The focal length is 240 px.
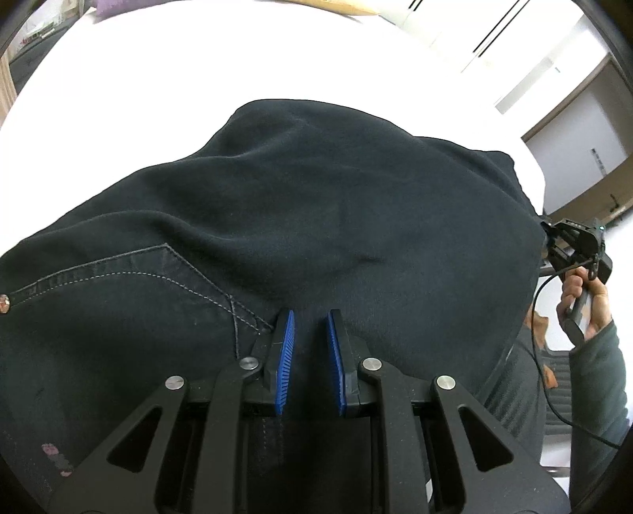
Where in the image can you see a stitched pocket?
[130, 285]

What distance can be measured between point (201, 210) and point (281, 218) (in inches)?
1.64

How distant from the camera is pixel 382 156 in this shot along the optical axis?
150mm

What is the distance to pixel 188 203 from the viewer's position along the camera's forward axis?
115 mm

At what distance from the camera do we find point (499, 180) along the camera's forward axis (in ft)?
0.61

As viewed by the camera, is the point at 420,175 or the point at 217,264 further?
the point at 420,175

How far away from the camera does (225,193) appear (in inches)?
4.68

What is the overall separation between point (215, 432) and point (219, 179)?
11.4 cm

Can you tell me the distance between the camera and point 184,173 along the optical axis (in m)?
0.12

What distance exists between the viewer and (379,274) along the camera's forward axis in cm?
12.8

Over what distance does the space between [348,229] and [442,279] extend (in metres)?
0.07

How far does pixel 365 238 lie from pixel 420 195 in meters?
0.06

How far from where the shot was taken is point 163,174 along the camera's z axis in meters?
0.11

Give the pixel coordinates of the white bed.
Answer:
(158, 79)

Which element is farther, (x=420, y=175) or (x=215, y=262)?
(x=420, y=175)

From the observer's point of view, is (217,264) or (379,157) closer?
(217,264)

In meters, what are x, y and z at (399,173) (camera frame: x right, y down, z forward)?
(0.059, -0.057, 0.151)

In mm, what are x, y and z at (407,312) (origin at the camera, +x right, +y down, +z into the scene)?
(52, 30, 125)

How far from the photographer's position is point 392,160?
0.15 meters
